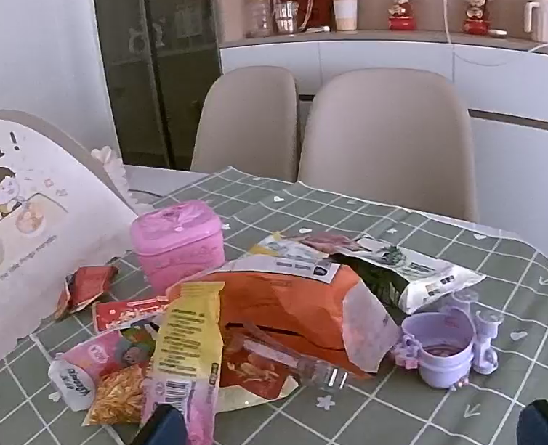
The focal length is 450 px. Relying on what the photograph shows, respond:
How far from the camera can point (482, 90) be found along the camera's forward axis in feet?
3.367

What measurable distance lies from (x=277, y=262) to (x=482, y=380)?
17.9cm

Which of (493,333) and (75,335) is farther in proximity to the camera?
(75,335)

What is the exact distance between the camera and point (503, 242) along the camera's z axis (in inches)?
18.38

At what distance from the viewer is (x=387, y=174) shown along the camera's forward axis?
1077 mm

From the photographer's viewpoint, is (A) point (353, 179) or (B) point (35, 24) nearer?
(A) point (353, 179)

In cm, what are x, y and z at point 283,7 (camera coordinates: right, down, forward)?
(0.5, -76.4, 146.1)

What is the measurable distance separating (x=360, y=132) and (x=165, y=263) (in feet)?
2.566

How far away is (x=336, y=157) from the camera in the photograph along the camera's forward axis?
42.36 inches

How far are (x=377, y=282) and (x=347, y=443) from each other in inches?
5.40

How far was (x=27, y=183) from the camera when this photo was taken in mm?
512

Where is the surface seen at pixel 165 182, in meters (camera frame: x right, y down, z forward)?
(-0.195, -0.075, 0.789)

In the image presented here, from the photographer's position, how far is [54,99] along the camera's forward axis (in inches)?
74.53

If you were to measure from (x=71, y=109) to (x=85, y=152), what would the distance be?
1.341m

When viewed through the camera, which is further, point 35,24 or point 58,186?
point 35,24

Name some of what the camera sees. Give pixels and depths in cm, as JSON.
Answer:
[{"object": "yellow-pink packet", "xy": [187, 366], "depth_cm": 27.0}, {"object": "orange bag", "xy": [281, 301], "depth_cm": 26.9}]

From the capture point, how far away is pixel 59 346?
0.407 m

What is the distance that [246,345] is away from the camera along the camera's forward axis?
30.3 cm
